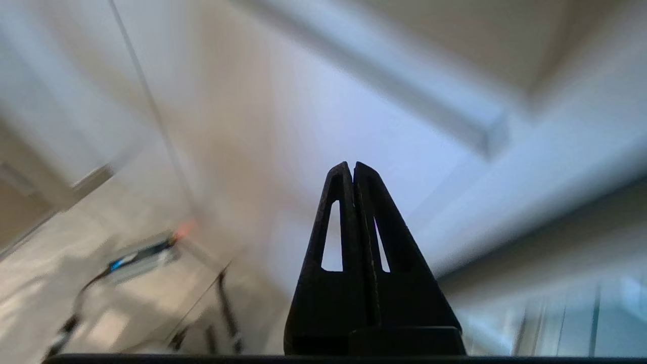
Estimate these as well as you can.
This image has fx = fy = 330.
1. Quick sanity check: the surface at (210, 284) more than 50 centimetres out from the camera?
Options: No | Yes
Yes
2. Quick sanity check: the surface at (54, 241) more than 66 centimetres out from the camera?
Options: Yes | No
Yes
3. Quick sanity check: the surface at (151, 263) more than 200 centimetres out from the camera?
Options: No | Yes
No
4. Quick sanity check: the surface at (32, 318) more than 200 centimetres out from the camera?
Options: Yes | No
No
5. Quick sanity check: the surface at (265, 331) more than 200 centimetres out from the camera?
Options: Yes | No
No
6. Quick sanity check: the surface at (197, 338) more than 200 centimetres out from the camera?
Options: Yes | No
No
